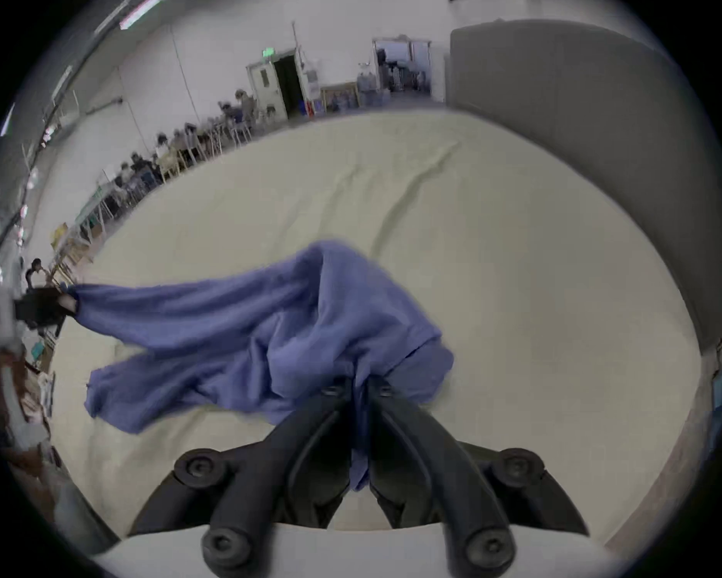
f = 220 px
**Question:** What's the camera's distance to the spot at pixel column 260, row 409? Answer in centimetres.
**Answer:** about 11.3 cm

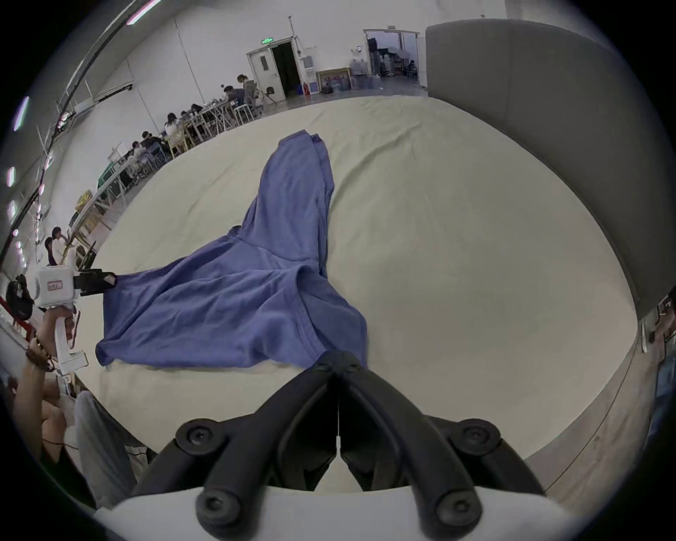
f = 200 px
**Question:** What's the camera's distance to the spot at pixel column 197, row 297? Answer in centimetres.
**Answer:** about 24.0 cm

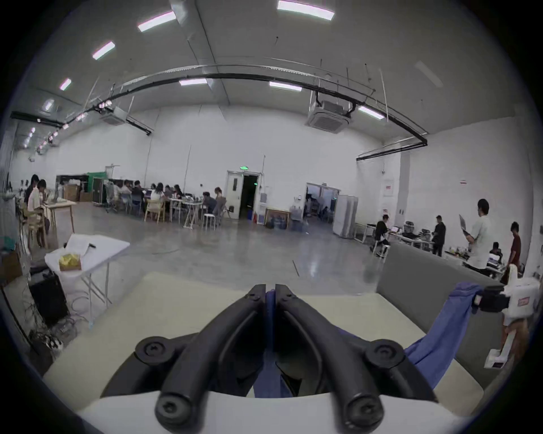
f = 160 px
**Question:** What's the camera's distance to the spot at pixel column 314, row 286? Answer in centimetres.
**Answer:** about 224.1 cm

